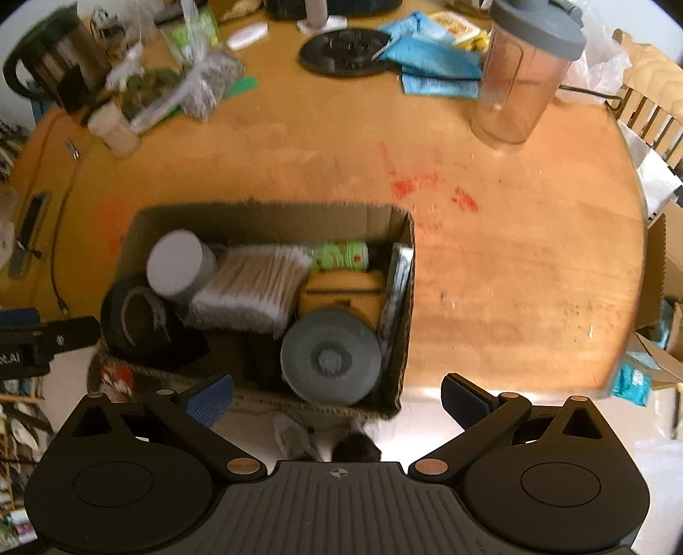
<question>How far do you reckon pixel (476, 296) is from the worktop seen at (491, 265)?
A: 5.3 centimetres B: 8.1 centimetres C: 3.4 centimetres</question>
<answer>C: 3.4 centimetres</answer>
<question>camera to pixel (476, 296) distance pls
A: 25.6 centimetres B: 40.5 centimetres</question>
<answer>A: 25.6 centimetres</answer>
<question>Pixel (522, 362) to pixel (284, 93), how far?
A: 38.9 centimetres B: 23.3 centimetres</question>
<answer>A: 38.9 centimetres</answer>
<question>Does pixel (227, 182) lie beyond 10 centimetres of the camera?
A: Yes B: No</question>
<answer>A: Yes</answer>
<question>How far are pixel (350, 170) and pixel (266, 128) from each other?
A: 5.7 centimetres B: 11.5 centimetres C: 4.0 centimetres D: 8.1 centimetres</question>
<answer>B: 11.5 centimetres</answer>
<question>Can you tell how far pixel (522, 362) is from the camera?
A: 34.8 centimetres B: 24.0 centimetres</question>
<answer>B: 24.0 centimetres</answer>
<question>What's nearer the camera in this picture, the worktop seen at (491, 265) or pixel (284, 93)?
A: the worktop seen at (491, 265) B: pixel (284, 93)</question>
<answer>A: the worktop seen at (491, 265)</answer>
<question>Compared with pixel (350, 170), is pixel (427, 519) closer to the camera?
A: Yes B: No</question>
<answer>A: Yes</answer>
